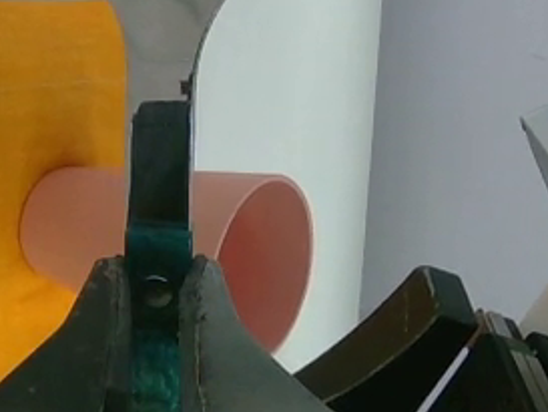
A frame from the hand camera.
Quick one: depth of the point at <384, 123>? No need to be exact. 773mm
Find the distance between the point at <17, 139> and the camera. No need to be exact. 369mm
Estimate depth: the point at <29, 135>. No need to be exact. 375mm
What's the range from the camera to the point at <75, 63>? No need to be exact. 391mm
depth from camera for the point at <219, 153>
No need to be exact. 528mm
